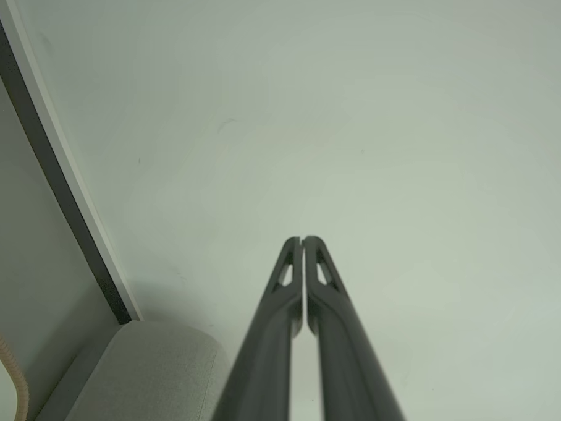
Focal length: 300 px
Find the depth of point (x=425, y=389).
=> About 78.7 centimetres
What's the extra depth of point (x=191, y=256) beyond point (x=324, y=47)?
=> About 28.8 centimetres
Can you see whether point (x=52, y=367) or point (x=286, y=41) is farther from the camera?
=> Point (x=52, y=367)
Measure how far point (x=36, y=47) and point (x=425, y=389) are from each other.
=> About 110.7 centimetres
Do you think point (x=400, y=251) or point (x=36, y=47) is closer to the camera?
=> Point (x=36, y=47)
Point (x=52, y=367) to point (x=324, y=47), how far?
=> About 75.7 centimetres
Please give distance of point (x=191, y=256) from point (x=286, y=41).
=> About 50.0 centimetres
